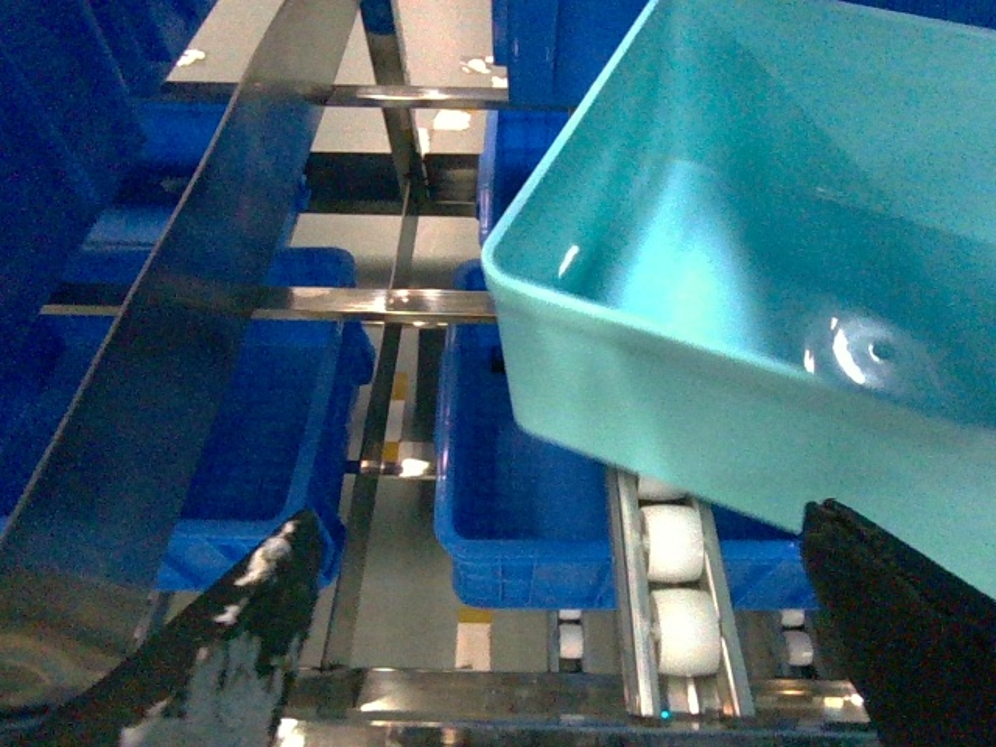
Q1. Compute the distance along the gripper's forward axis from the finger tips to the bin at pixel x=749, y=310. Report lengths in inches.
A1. 9.8 inches

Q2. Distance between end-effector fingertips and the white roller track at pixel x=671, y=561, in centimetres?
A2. 16.2 centimetres

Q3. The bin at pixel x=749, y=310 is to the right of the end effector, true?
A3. yes

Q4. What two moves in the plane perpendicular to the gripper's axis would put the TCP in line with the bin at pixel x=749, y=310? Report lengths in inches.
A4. 5.0 inches right, 2.8 inches down

